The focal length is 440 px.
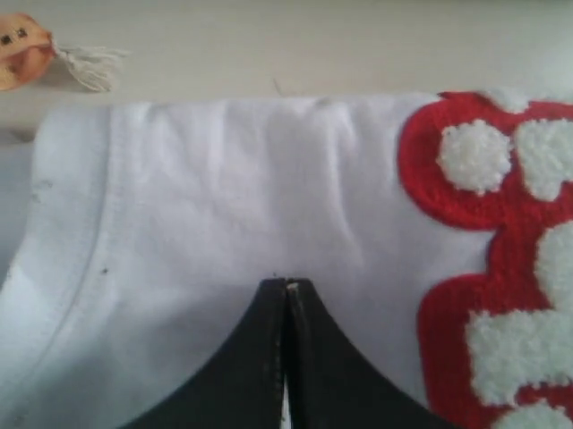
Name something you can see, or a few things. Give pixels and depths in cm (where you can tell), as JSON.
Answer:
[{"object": "shirt", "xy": [225, 197]}, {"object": "tag", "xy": [20, 58], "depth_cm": 13.2}]

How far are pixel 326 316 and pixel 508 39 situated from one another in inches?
5.59

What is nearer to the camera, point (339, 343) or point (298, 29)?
point (339, 343)

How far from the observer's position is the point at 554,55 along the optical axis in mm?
178

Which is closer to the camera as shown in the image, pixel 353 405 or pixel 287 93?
pixel 353 405

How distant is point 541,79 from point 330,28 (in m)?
0.088

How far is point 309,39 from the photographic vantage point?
155 millimetres

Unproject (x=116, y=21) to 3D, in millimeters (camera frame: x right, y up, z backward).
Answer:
(-54, 56, -142)

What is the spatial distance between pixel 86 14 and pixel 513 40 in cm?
15.6

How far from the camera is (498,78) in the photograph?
0.173m

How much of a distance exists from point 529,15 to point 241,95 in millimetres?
122

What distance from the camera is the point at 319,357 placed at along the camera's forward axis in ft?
0.259

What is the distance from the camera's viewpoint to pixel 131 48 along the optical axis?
14.1 centimetres

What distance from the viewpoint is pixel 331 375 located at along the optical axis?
0.073 metres

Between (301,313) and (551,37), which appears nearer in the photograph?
(301,313)

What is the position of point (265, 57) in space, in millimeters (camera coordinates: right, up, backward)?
(-6, 46, -149)

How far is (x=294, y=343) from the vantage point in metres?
0.091

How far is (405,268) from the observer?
0.125 m
